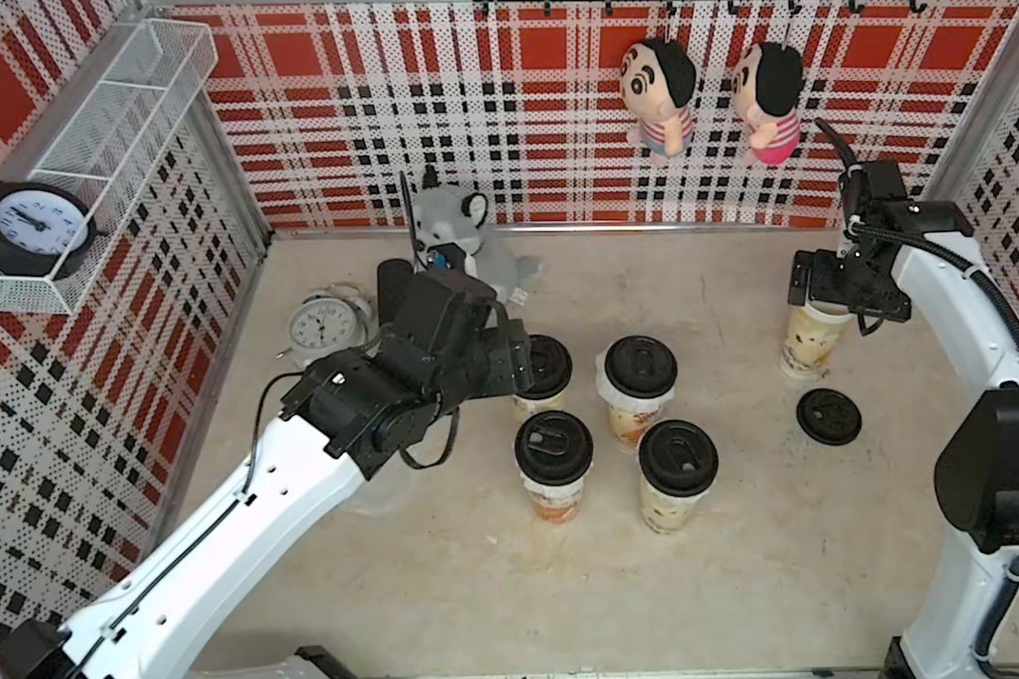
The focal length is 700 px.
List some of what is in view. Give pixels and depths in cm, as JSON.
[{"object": "front paper milk tea cup", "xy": [527, 407], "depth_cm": 85.0}, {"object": "black glasses case", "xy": [394, 280], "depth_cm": 115.6}, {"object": "hanging doll blue shorts", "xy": [658, 76], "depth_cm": 92.9}, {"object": "white wire basket shelf", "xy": [112, 142], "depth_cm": 81.7}, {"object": "hanging doll pink dress", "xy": [769, 81], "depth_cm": 93.5}, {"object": "white alarm clock", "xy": [333, 319], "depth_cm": 106.4}]
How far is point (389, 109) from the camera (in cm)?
109.6
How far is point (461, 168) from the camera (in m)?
1.19
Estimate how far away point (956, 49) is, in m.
1.01
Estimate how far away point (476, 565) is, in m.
0.88
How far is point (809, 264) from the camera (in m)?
0.86
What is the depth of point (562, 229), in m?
1.29
